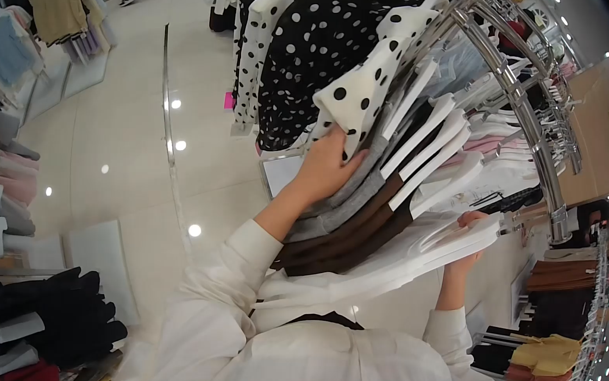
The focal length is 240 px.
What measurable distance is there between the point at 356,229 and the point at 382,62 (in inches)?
7.93

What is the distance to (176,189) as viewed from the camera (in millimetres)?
1275

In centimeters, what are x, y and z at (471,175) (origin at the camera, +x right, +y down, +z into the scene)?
(20.3, -2.3, 24.0)

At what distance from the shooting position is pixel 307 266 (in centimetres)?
34.3

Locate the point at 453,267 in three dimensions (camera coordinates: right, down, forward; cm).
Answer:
(23.0, 11.2, 30.1)

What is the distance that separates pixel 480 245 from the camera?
8.64 inches

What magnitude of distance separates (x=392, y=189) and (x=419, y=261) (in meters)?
0.10

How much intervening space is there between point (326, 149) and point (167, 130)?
1437 millimetres

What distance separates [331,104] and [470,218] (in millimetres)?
267

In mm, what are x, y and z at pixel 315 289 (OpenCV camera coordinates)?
(11, 99, 226)

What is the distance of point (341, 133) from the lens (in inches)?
11.57

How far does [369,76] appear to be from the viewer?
0.776 ft

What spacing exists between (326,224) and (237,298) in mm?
166

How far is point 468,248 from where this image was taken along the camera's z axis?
22.1cm

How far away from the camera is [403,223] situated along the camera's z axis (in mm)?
271

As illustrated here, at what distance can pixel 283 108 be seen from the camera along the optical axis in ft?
1.73

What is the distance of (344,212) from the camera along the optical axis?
282 mm
